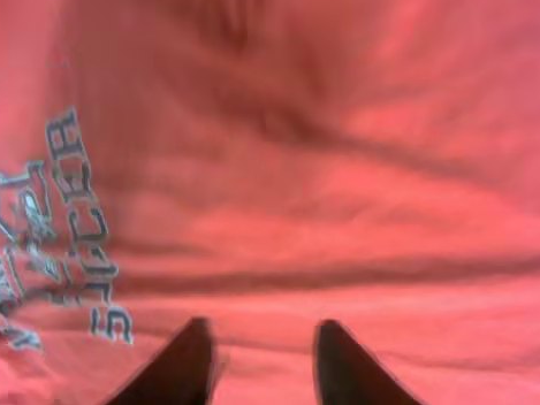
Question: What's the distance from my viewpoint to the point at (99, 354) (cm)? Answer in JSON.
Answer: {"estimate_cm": 32.4}

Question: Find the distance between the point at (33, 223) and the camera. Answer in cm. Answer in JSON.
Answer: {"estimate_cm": 34.4}

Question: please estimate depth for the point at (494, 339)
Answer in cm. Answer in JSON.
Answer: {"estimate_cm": 16.6}

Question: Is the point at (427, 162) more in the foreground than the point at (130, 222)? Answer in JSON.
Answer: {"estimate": true}

